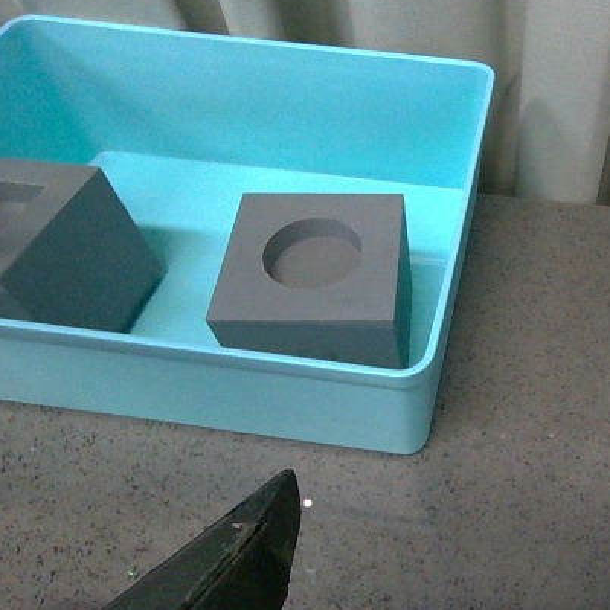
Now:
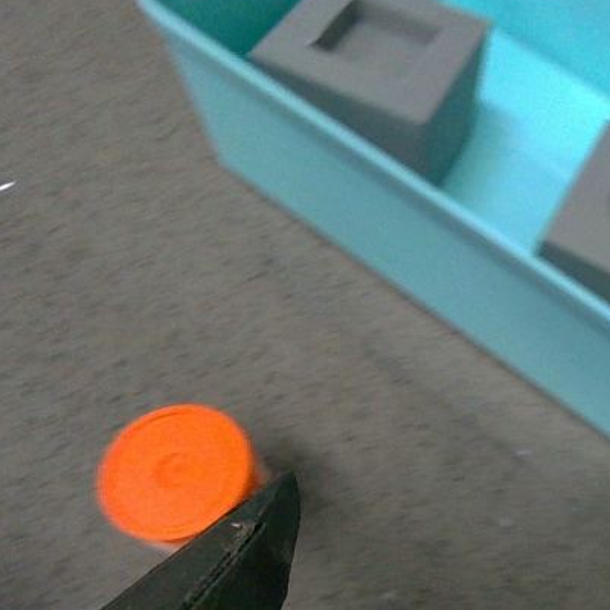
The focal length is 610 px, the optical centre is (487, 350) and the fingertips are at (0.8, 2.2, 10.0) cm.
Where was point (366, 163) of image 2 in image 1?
[8, 337]
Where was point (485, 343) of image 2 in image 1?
[236, 429]
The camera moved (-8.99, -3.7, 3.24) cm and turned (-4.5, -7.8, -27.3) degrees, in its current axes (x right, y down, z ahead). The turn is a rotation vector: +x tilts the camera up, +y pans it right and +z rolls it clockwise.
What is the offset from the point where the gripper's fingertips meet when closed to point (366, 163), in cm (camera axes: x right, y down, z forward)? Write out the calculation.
In image 1: (8, 337)
Lens distortion: small
With the camera's turn undone = (8, 337) rotated by (4.5, 7.8, 27.3) degrees = (185, 108)
Shift in x = 185 - 366 = -181 px
Pixels from centre = 185 - 487 = -302 px
Depth = (focal length · move right - pixels from centre · move ahead) / shift = (610 · (-8.99) - (-302) · 3.24) / (-181) = (-5483.9 - (-978.48)) / (-181) = -4505.42 / (-181) = 24.9 cm
Right of the camera = (x - centre x) · depth / focal length = (366 - 487) · 24.9 / 610 = -4.9 cm
Down from the camera = (y - centre y) · depth / focal length = (163 - 350) · 24.9 / 610 = -7.6 cm
From the fingertips = (right, down, depth) - fingertips = (-4.9, -7.6, 24.9) - (0.8, 2.2, 10.0) = (-5.7, -9.8, 14.9) cm
Between the fingers? no
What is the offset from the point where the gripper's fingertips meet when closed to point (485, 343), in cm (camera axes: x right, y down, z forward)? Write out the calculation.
In image 1: (236, 429)
Lens distortion: small
With the camera's turn undone = (236, 429) rotated by (4.5, 7.8, 27.3) degrees = (329, 281)
Shift in x = 329 - 485 = -156 px
Pixels from centre = 329 - 487 = -158 px
Depth = (focal length · move right - pixels from centre · move ahead) / shift = (610 · (-8.99) - (-158) · 3.24) / (-156) = (-5483.9 - (-511.92)) / (-156) = -4971.98 / (-156) = 31.9 cm
Right of the camera = (x - centre x) · depth / focal length = (485 - 487) · 31.9 / 610 = -0.1 cm
Down from the camera = (y - centre y) · depth / focal length = (343 - 350) · 31.9 / 610 = -0.4 cm
From the fingertips = (right, down, depth) - fingertips = (-0.1, -0.4, 31.9) - (0.8, 2.2, 10.0) = (-0.9, -2.6, 21.9) cm
Between the fingers? no
